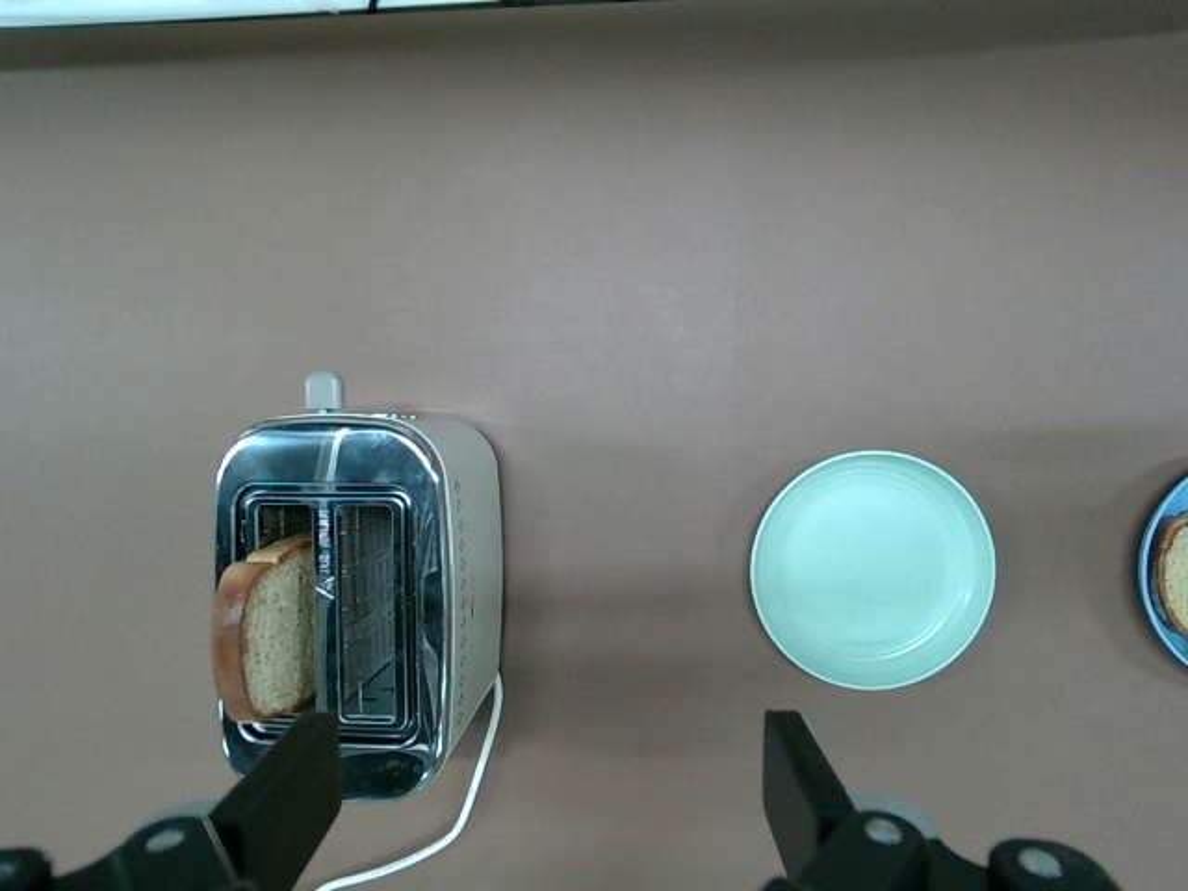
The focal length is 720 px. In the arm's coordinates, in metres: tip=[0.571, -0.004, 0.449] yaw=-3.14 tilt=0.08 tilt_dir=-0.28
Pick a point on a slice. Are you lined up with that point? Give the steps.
Slice: pixel (262, 622)
Spot straight below the gripper: (630, 490)
Offset right in the picture ≈ -0.211 m
Offset up in the picture ≈ -0.054 m
Picture right, in the arm's axes = (cos(yaw), sin(yaw)) = (cos(-3.14), sin(-3.14)) = (-1.000, -0.002)
Picture up, in the arm's axes = (-sin(yaw), cos(yaw)) = (0.002, -1.000)
Move = offset right × picture right + offset up × picture up = -0.211 × (-1.000, -0.002) + (-0.054) × (0.002, -1.000) = (0.211, 0.054) m
Target = tip + move = (0.571, -0.004) + (0.211, 0.054) = (0.782, 0.050) m
Distance to move = √(0.211² + 0.054²) = 0.218 m
Lined up (within 0.02 m)? 0.218 ≥ 0.02, so no
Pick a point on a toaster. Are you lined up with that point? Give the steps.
Toaster: pixel (394, 492)
Spot straight below the gripper: (630, 490)
Offset right in the picture ≈ -0.139 m
Offset up in the picture ≈ 0.021 m
Picture right, in the arm's axes = (cos(yaw), sin(yaw)) = (cos(-3.14), sin(-3.14)) = (-1.000, -0.002)
Picture up, in the arm's axes = (-sin(yaw), cos(yaw)) = (0.002, -1.000)
Move = offset right × picture right + offset up × picture up = -0.139 × (-1.000, -0.002) + 0.021 × (0.002, -1.000) = (0.139, -0.021) m
Target = tip + move = (0.571, -0.004) + (0.139, -0.021) = (0.710, -0.025) m
Distance to move = √(0.139² + (-0.021)²) = 0.141 m
Lined up (within 0.02 m)? 0.141 ≥ 0.02, so no
